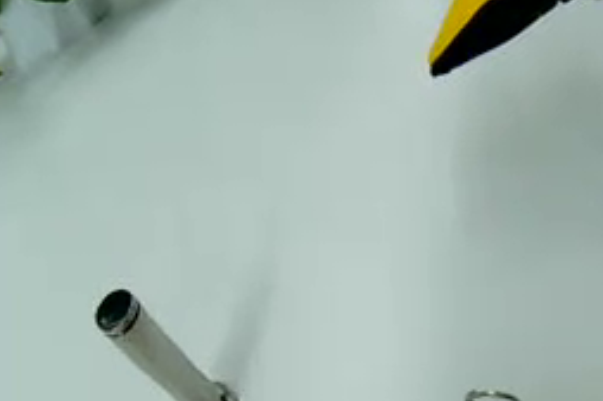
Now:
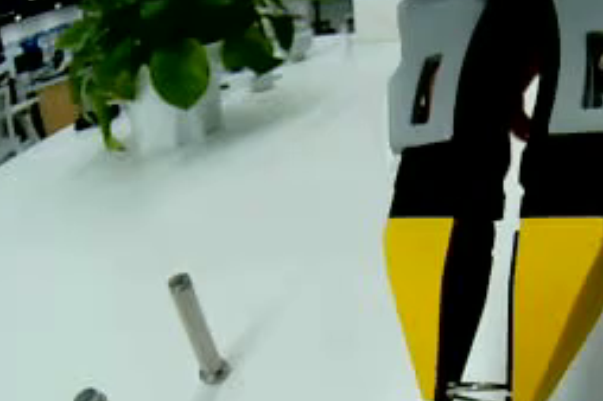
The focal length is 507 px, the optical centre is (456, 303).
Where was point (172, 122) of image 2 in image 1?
[50, 21]
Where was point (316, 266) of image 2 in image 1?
[303, 177]
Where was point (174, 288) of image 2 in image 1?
[115, 324]
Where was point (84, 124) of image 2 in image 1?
out of view
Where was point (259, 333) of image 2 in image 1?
[256, 315]
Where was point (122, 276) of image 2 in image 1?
[24, 257]
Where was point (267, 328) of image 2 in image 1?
[264, 304]
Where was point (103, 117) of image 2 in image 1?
out of view
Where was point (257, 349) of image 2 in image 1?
[264, 348]
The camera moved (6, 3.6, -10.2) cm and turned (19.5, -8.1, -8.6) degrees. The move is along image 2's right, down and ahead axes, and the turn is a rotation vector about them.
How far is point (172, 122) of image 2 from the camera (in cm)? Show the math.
Match in image 1: (50, 21)
Lens distortion: too large to triangulate
Depth ~ 56.6 cm
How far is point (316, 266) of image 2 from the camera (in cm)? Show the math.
Match in image 1: (303, 177)
Lens distortion: too large to triangulate
Depth ~ 32.7 cm
